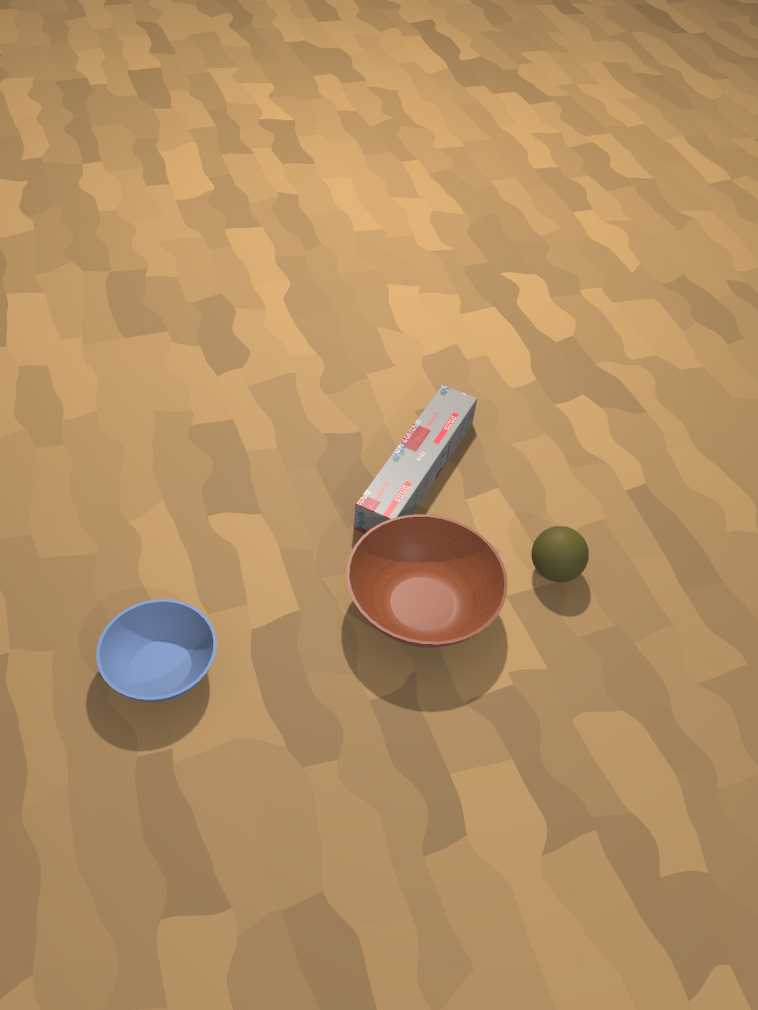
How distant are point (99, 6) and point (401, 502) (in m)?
1.420

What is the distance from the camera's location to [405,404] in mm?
1100

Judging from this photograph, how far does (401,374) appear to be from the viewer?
113.7 cm

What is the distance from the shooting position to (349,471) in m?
1.022

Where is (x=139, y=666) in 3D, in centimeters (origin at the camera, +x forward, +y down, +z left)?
(83.8, 14.7, 21.8)

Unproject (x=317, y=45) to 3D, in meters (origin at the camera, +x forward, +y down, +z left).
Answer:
(1.750, -0.873, 0.117)

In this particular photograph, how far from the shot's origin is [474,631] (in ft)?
2.735

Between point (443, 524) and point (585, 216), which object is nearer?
point (443, 524)

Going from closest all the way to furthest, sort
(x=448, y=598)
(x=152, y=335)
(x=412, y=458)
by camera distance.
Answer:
(x=448, y=598), (x=412, y=458), (x=152, y=335)

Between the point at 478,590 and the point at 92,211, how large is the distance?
0.835 m

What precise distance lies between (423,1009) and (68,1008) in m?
0.255

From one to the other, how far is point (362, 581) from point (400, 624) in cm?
5.5

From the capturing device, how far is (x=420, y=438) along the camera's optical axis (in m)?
1.006

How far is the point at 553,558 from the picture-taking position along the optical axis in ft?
2.956

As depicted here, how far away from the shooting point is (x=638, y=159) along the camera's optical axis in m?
1.539

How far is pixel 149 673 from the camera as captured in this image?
2.737ft

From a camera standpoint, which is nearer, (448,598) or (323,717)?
(323,717)
